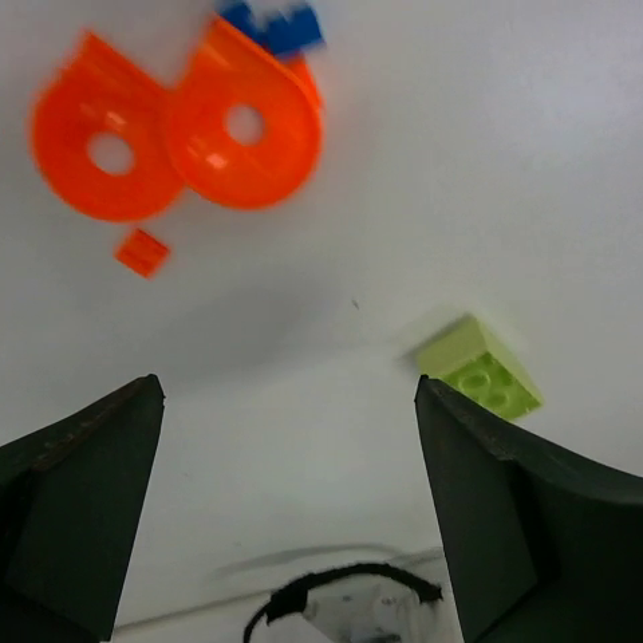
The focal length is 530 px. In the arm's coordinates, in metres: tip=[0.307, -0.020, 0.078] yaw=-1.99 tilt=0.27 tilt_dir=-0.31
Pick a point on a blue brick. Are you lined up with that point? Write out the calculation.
Blue brick: at (272, 26)
Going straight down, the gripper lands at: (297, 267)
Gap right in the picture ≈ -0.005 m
Gap up in the picture ≈ 0.084 m
Picture right, in the arm's axes = (cos(yaw), sin(yaw)) = (cos(-1.99), sin(-1.99)) = (-0.407, -0.913)
Picture up, in the arm's axes = (-sin(yaw), cos(yaw)) = (0.913, -0.407)
Move = gap right × picture right + gap up × picture up = -0.005 × (-0.407, -0.913) + 0.084 × (0.913, -0.407) = (0.079, -0.030) m
Goal = tip + move = (0.307, -0.020) + (0.079, -0.030) = (0.386, -0.050) m
Distance to move = √(0.079² + (-0.030)²) = 0.085 m
Lined up (within 0.02 m)? 0.085 ≥ 0.02, so no
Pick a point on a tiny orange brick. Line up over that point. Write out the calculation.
Tiny orange brick: at (142, 249)
Going straight down, the gripper lands at: (297, 267)
Gap right in the picture ≈ -0.059 m
Gap up in the picture ≈ 0.009 m
Picture right, in the arm's axes = (cos(yaw), sin(yaw)) = (cos(-1.99), sin(-1.99)) = (-0.407, -0.913)
Picture up, in the arm's axes = (-sin(yaw), cos(yaw)) = (0.913, -0.407)
Move = gap right × picture right + gap up × picture up = -0.059 × (-0.407, -0.913) + 0.009 × (0.913, -0.407) = (0.032, 0.050) m
Goal = tip + move = (0.307, -0.020) + (0.032, 0.050) = (0.339, 0.030) m
Distance to move = √(0.032² + 0.050²) = 0.059 m
Lined up before moving (within 0.02 m)? 0.059 ≥ 0.02, so no
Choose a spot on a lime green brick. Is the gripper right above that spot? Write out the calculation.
Lime green brick: at (481, 367)
Going straight down, the gripper lands at: (297, 267)
Gap right in the picture ≈ 0.075 m
Gap up in the picture ≈ -0.036 m
Picture right, in the arm's axes = (cos(yaw), sin(yaw)) = (cos(-1.99), sin(-1.99)) = (-0.407, -0.913)
Picture up, in the arm's axes = (-sin(yaw), cos(yaw)) = (0.913, -0.407)
Move = gap right × picture right + gap up × picture up = 0.075 × (-0.407, -0.913) + (-0.036) × (0.913, -0.407) = (-0.063, -0.054) m
Goal = tip + move = (0.307, -0.020) + (-0.063, -0.054) = (0.244, -0.074) m
Distance to move = √((-0.063)² + (-0.054)²) = 0.083 m
Lined up (within 0.02 m)? 0.083 ≥ 0.02, so no
